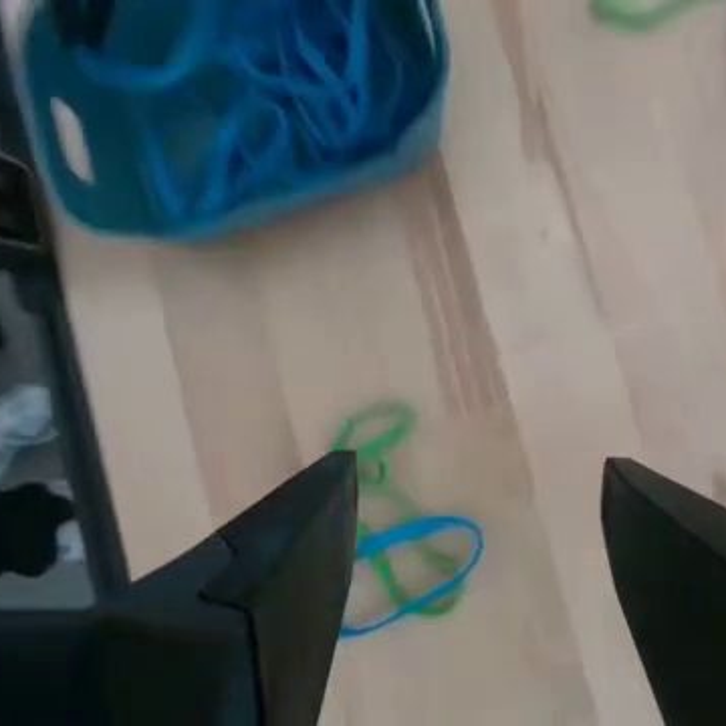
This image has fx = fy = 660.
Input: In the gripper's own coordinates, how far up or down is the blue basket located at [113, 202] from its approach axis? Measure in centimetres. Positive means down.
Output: -2.6
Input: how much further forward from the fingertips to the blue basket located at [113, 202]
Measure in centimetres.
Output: 17.0
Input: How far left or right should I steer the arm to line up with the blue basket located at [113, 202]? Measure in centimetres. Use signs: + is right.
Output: -13.4
